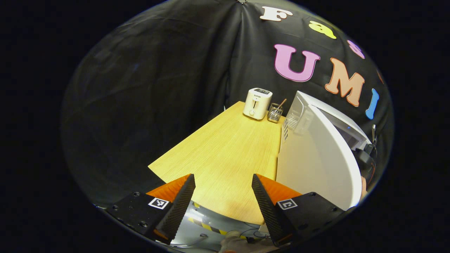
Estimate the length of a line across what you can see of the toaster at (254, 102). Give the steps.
Actual size ~ 13.1 cm
Endpoints: (245, 100), (268, 106)
Size in pixels = sqrt((268 - 245)**2 + (106 - 100)**2) = 24 px
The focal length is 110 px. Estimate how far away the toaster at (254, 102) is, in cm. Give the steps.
Distance from the camera = focal length * actual size / size in pixels = 110 * 13.1 / 24 = 60.0 cm
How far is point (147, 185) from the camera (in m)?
0.50
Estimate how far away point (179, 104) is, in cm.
51.9
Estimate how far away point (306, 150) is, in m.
0.20
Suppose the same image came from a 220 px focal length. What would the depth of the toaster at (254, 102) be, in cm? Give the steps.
Distance from the camera = focal length * actual size / size in pixels = 220 * 13.1 / 24 = 120.1 cm
